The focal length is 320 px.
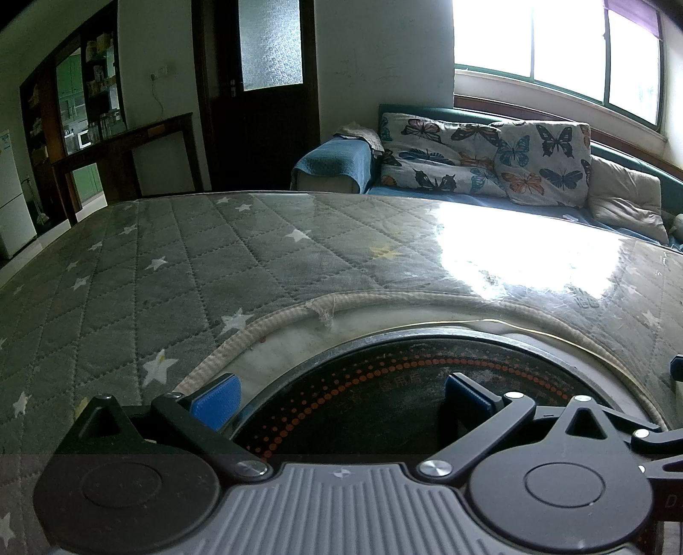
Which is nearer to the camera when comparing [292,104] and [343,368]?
[343,368]

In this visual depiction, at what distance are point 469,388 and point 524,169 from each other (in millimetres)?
1518

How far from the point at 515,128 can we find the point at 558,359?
150.7 centimetres

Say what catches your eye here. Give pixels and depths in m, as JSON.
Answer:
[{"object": "blue sofa", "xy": [337, 167], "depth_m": 1.015}, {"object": "wooden counter", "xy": [127, 149], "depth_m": 1.355}, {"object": "dark door", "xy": [260, 94], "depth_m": 1.755}, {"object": "round black hotplate", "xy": [384, 401], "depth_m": 0.151}]

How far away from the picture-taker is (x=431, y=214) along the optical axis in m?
0.318

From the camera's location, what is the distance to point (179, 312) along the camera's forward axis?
20.3 centimetres

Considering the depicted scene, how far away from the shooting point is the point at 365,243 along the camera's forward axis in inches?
10.56

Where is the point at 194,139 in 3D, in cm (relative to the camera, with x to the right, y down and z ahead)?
(-103.2, -110.9, 182.2)

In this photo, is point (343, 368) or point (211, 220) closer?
point (343, 368)

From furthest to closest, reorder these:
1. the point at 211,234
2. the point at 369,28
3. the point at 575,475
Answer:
the point at 369,28, the point at 211,234, the point at 575,475

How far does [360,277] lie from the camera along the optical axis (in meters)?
0.229

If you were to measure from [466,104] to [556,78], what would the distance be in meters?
0.916

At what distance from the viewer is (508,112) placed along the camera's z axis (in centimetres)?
149.9

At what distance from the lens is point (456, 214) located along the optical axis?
1.053 ft

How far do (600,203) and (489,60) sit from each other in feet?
4.267

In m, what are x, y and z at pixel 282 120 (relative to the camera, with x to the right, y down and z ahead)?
(-0.399, -1.175, 1.819)

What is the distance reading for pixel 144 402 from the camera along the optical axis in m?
0.143

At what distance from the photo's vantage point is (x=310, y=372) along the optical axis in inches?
6.57
